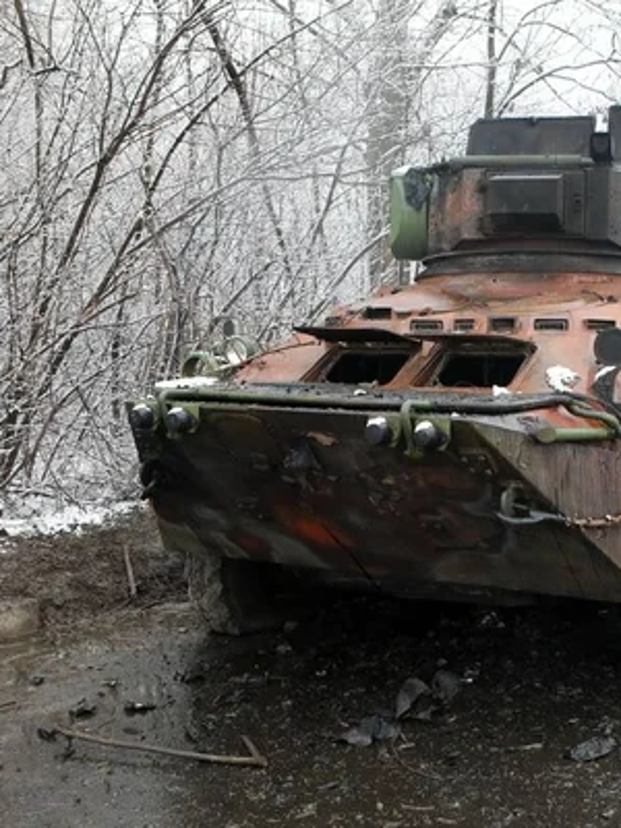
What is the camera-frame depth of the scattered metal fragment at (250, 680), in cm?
607.0
